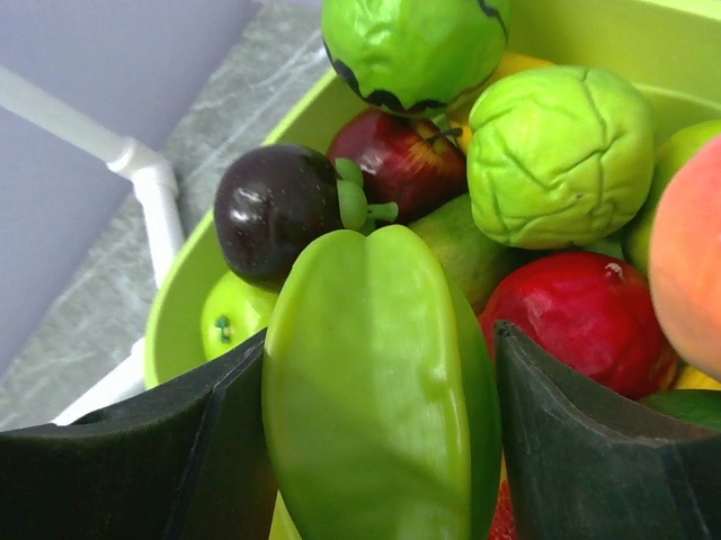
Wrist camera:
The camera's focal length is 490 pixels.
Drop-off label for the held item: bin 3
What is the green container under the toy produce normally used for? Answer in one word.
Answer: Storage
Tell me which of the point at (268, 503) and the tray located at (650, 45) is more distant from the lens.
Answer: The tray located at (650, 45).
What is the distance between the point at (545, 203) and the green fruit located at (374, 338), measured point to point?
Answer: 8.0 centimeters.
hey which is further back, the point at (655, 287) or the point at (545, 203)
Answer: The point at (545, 203).
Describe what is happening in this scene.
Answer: A black gripper is holding a green, ridged piece of toy produce over a light green container. The container is filled with other pretend fruits and vegetables in green, red, dark purple and peach colours. White pipes and a grey surface can be seen off to the left.
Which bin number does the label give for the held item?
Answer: The label says the held item goes in bin 3.
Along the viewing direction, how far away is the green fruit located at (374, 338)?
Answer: 11.3 centimeters.
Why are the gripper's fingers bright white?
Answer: The gripper's fingers are not white; they are black.
